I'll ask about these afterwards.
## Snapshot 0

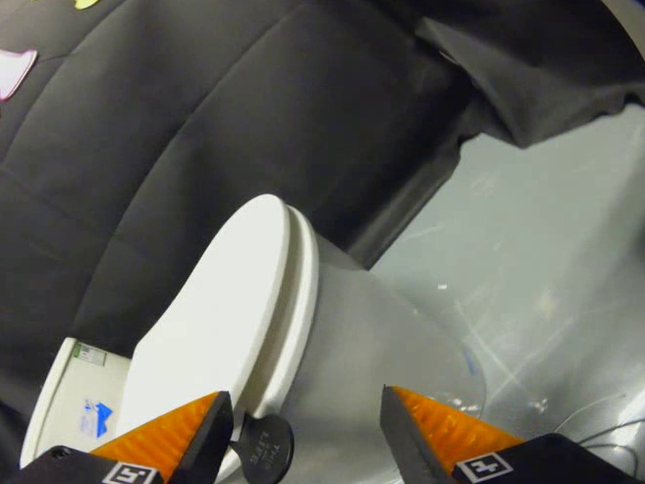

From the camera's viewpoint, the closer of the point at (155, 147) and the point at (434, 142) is the point at (155, 147).
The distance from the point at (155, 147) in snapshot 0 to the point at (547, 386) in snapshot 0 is eighty-two centimetres.
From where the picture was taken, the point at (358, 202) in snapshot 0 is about seventy-seven centimetres away.
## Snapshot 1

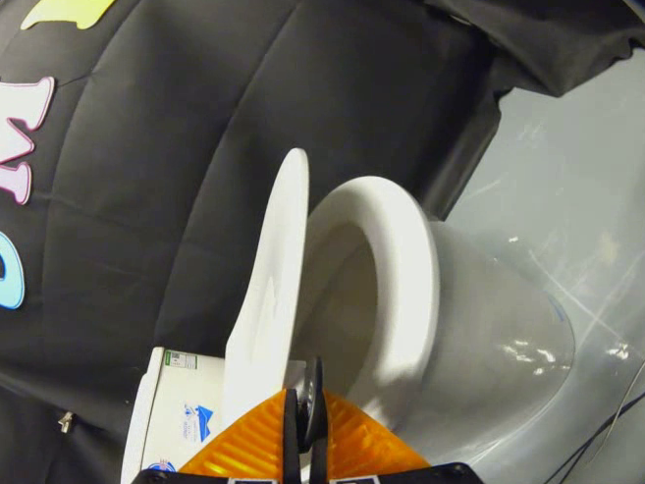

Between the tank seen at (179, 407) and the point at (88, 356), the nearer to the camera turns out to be the tank seen at (179, 407).
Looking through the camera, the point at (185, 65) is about fifty-three centimetres away.
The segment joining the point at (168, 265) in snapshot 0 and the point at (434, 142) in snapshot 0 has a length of seventy-four centimetres.
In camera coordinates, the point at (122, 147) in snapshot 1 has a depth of fifty-seven centimetres.
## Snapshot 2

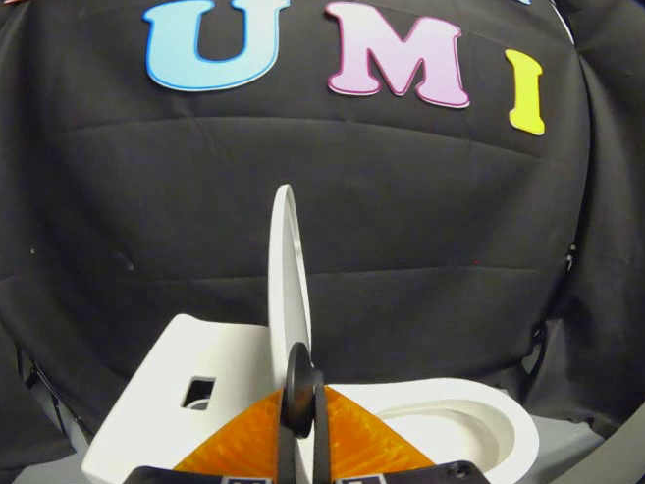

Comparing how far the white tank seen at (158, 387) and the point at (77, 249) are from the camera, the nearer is the white tank seen at (158, 387).
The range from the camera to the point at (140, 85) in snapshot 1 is fifty-two centimetres.
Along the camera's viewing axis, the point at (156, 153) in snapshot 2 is fifty-eight centimetres out.
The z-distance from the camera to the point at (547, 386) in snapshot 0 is thirty-one centimetres.
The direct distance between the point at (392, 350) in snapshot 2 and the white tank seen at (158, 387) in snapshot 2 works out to sixty-nine centimetres.
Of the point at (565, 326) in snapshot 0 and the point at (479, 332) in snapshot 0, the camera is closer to the point at (565, 326) in snapshot 0.
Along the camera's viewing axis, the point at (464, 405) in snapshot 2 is fifty-three centimetres out.
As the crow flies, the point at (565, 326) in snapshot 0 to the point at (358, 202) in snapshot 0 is fifty-five centimetres.
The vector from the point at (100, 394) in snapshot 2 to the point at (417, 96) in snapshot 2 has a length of one hundred thirty-two centimetres.
